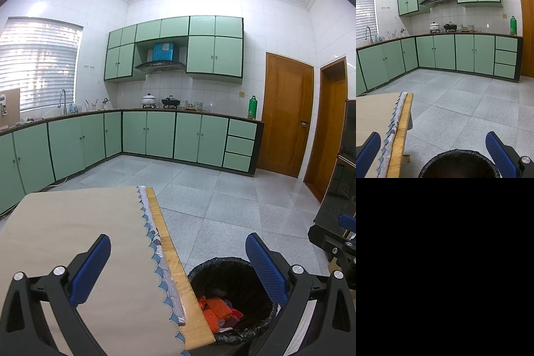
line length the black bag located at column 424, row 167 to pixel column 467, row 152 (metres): 0.2
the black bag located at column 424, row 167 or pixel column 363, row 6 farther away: pixel column 363, row 6
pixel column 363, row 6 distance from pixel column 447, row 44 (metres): 1.9
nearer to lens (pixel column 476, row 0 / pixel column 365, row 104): pixel column 365, row 104
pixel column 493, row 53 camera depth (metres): 1.9
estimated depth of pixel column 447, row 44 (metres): 2.3
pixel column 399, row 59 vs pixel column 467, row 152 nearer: pixel column 467, row 152
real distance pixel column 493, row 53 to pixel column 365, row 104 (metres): 1.9
